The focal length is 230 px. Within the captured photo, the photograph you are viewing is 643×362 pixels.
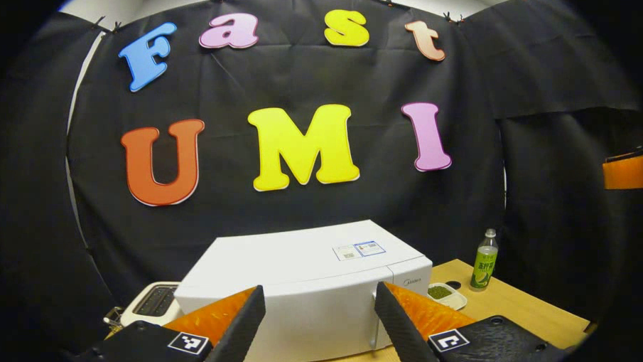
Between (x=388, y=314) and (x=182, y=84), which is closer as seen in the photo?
(x=388, y=314)

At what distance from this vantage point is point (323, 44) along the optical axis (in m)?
0.71

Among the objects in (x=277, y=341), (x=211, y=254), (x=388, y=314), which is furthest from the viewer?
(x=211, y=254)

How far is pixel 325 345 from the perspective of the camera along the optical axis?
0.28m

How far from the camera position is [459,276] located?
55.1cm

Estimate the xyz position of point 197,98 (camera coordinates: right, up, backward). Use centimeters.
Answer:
(-39.4, 30.2, -60.2)

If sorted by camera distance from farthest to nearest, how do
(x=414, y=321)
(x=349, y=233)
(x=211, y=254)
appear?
(x=349, y=233), (x=211, y=254), (x=414, y=321)

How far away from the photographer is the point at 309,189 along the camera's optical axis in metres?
0.70

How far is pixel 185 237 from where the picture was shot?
0.58 m

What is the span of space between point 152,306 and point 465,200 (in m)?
1.04

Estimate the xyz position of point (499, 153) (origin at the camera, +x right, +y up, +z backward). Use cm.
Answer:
(77.4, 14.5, -76.4)

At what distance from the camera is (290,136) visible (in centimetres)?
68.4

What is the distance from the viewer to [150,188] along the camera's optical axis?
21.61 inches

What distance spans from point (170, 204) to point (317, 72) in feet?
2.25

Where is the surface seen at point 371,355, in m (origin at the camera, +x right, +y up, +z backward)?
(0.100, -0.393, -0.314)

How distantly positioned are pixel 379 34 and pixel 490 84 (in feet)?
1.80

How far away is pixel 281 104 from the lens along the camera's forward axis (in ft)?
2.23

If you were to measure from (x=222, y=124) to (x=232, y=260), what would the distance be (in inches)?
18.64

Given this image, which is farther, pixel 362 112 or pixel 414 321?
pixel 362 112

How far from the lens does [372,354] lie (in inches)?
12.49

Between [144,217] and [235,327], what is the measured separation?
2.231 ft

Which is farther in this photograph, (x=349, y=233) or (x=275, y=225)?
(x=275, y=225)

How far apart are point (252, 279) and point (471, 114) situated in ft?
3.22
